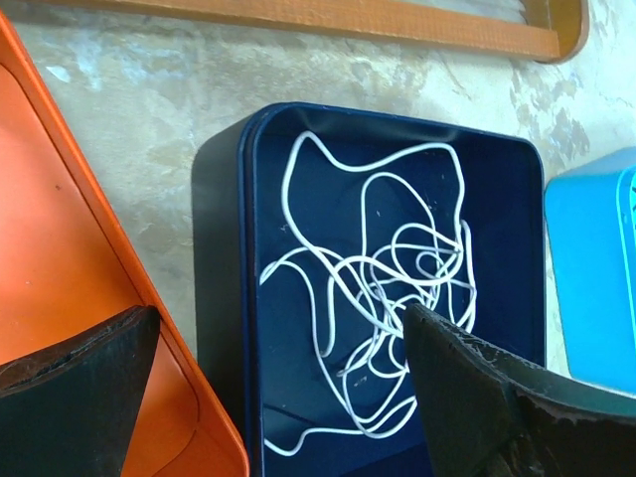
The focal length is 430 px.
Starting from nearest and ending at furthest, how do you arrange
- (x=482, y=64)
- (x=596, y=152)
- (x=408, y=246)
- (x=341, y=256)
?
(x=341, y=256)
(x=408, y=246)
(x=482, y=64)
(x=596, y=152)

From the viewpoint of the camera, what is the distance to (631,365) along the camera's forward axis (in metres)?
0.34

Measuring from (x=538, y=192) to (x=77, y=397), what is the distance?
0.802 feet

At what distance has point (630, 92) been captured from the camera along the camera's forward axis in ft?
1.46

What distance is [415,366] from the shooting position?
0.437ft

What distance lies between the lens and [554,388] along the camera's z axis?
7.9cm

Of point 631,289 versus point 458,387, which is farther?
point 631,289

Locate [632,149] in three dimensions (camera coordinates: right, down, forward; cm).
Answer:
(30.2, -8.5, 42.0)

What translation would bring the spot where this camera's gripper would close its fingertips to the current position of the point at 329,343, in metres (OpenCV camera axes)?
(0.019, 0.030, 0.082)

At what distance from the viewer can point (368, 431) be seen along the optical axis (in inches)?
9.66

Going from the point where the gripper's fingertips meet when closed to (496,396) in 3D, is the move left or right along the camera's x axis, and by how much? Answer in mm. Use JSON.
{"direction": "right", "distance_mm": 47}

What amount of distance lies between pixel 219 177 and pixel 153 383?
91mm

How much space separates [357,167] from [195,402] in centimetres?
14.5

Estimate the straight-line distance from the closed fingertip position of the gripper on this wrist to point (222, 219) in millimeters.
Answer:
41

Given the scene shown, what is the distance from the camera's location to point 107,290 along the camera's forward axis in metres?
0.17

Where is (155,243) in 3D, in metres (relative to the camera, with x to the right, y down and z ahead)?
(-0.071, 0.002, 0.183)

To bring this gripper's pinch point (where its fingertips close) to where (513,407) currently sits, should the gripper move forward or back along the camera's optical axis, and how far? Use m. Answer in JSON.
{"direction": "back", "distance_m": 0.073}

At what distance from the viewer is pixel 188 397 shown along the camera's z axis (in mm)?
184

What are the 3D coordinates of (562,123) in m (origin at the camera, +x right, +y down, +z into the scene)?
(0.210, -0.098, 0.373)

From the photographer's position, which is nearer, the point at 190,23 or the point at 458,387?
the point at 458,387

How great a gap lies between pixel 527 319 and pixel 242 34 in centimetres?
23.1

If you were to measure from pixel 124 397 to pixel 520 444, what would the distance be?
0.10 m

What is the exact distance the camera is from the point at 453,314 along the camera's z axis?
0.927 feet

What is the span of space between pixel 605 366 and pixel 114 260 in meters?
0.38

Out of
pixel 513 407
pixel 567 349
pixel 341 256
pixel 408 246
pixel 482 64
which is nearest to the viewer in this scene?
pixel 513 407

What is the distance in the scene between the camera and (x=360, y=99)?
9.72 inches

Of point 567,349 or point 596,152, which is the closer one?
point 567,349
